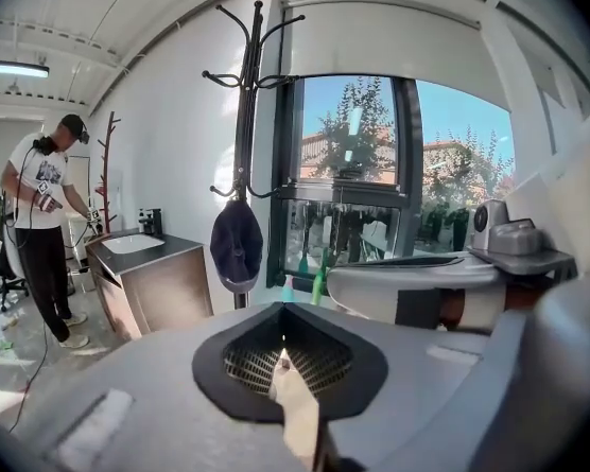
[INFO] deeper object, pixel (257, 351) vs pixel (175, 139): Pixel (175, 139).
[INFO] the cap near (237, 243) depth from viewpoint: 318 mm.
